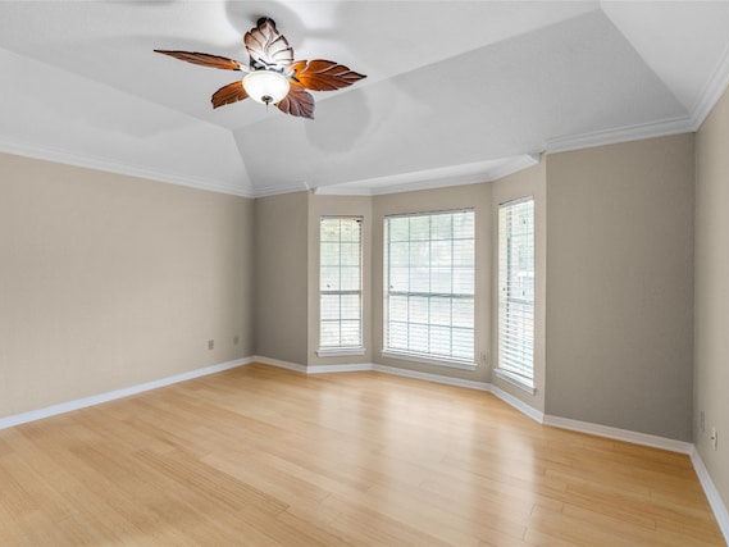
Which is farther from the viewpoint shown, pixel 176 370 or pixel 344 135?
pixel 176 370

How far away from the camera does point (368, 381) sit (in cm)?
455

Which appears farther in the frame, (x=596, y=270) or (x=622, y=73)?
(x=596, y=270)

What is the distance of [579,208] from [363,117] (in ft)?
6.78

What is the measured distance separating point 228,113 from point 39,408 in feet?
10.9

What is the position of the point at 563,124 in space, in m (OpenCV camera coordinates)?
(1.61, -1.21, 3.05)

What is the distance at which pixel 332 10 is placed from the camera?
2.17 meters

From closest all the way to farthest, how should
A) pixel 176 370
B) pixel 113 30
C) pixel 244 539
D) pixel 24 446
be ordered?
pixel 244 539, pixel 113 30, pixel 24 446, pixel 176 370

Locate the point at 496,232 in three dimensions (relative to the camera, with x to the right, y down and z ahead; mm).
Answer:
(1444, -450, 4108)

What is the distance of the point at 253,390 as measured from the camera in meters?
4.22

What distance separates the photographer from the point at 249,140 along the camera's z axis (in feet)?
14.1

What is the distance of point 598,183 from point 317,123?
2613 millimetres

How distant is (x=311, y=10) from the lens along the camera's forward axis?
7.11ft

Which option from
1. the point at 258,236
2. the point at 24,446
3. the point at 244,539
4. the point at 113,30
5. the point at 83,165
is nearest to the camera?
the point at 244,539

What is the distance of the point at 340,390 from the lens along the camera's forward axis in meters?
4.23

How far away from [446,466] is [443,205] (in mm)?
2880

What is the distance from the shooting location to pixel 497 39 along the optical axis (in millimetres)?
2426

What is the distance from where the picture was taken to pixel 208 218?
4.84 meters

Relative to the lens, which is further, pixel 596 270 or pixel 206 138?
pixel 206 138

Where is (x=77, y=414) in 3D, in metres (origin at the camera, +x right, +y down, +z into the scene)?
(-2.76, 1.35, 3.51)

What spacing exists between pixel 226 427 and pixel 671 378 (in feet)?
11.8

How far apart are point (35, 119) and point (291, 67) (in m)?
2.57

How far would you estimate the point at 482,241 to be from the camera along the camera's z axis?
424 centimetres
